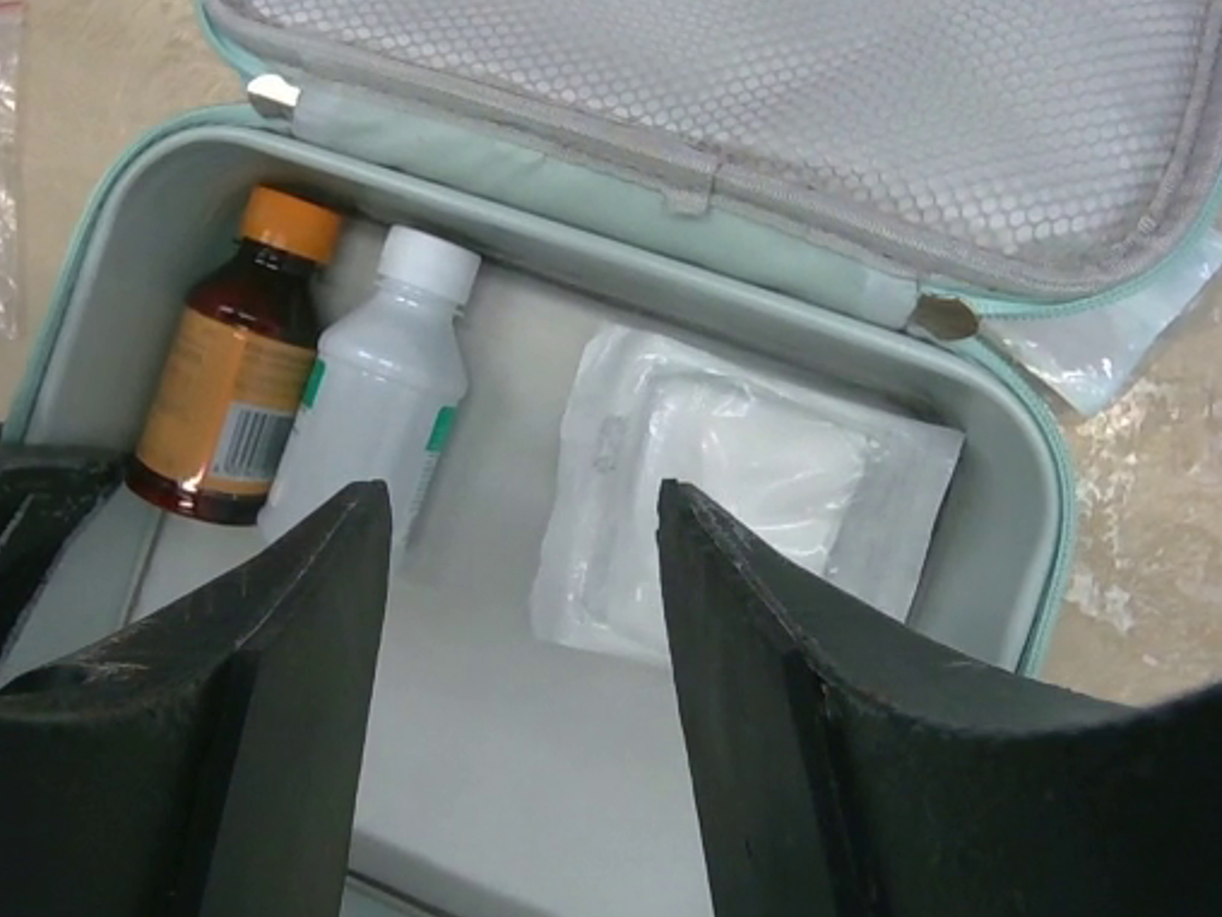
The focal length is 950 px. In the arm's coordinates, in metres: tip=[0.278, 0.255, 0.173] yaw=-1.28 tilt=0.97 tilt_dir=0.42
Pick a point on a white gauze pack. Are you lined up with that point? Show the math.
White gauze pack: pixel (751, 497)
Spot straight below the gripper: (615, 485)
Error right in the picture ≈ 0.041 m
Error up in the picture ≈ -0.004 m
Picture right, in the arm's axes = (cos(yaw), sin(yaw)) = (cos(-1.28), sin(-1.28)) = (0.287, -0.958)
Picture up, in the arm's axes = (-sin(yaw), cos(yaw)) = (0.958, 0.287)
Move = error right × picture right + error up × picture up = 0.041 × (0.287, -0.958) + (-0.004) × (0.958, 0.287) = (0.008, -0.040) m
New position = tip + move = (0.278, 0.255) + (0.008, -0.040) = (0.286, 0.215) m
Distance to move = √(0.008² + (-0.040)²) = 0.041 m
Lined up (within 0.02 m)? 0.041 ≥ 0.02, so no
